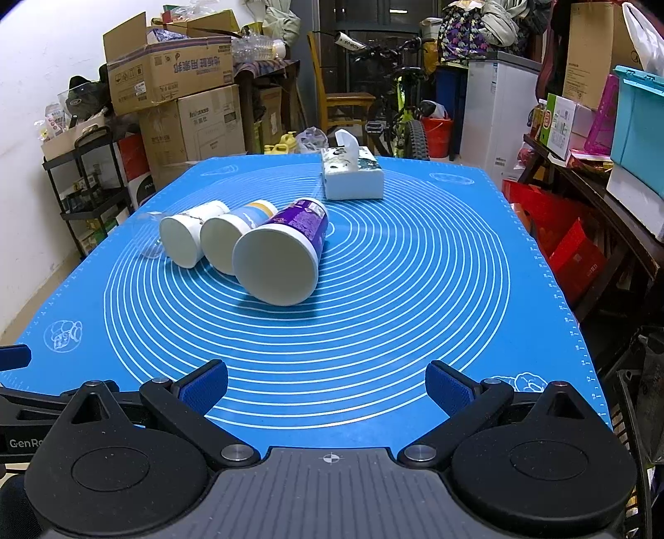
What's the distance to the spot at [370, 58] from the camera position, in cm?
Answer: 117.9
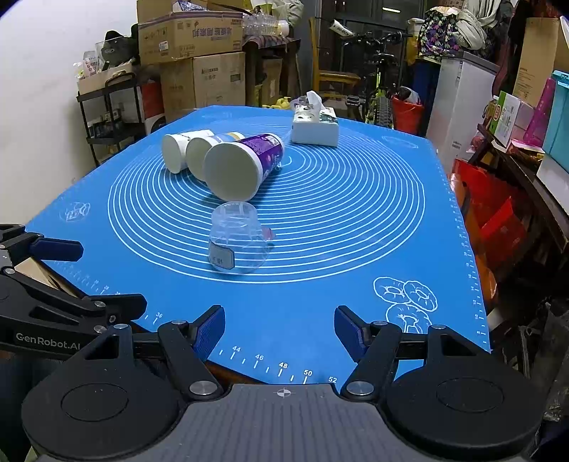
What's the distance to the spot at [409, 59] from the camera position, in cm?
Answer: 183.0
